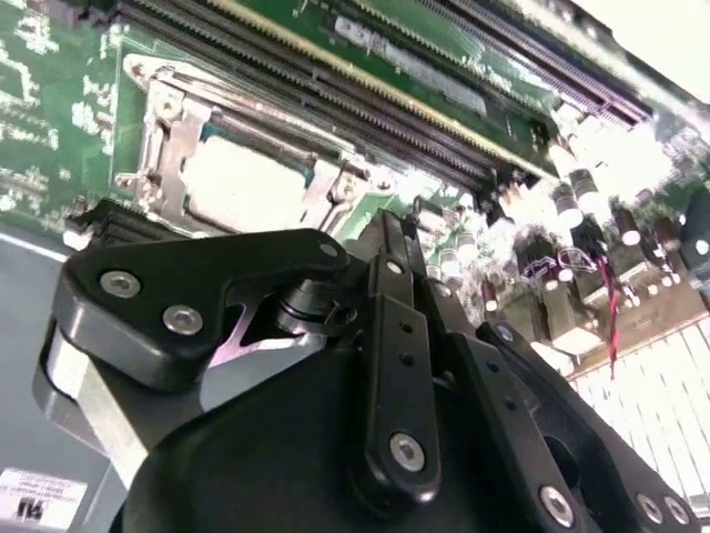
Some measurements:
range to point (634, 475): 0.084 m.
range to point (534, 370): 0.107 m.
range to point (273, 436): 0.064 m.
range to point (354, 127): 0.152 m.
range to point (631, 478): 0.083 m.
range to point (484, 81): 0.136 m.
